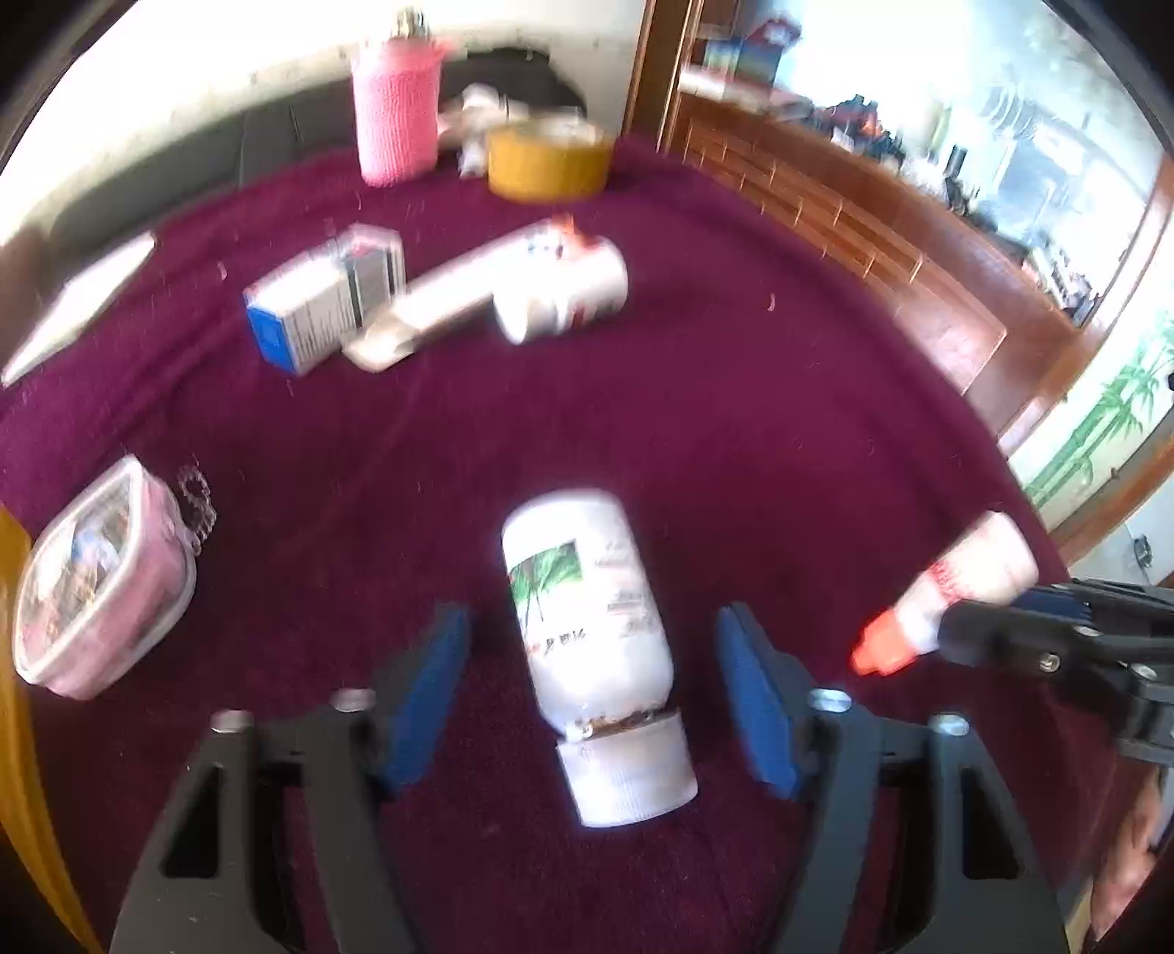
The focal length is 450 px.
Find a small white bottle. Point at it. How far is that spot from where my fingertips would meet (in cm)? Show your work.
Where the fingertips would meet: pixel (588, 614), depth ~ 13.1 cm
Small white bottle: pixel (593, 634), depth ~ 9.2 cm
Ahead = object depth - fingertip depth = 9.2 - 13.1 = -3.9 cm
Right of the fingertips ~ 0.1 cm
Down from the fingertips ~ -0.6 cm
Distance = sqrt(ahead**2 + right**2 + down**2) = sqrt((-3.9)**2 + 0.1**2 + (-0.6)**2) = 3.9 cm
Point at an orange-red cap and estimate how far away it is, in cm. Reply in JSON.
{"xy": [882, 650], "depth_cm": 11.5}
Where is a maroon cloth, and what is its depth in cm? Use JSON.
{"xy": [789, 459], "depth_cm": 17.0}
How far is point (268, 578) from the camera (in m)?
0.114
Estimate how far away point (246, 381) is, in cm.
15.7
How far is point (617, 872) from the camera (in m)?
0.085
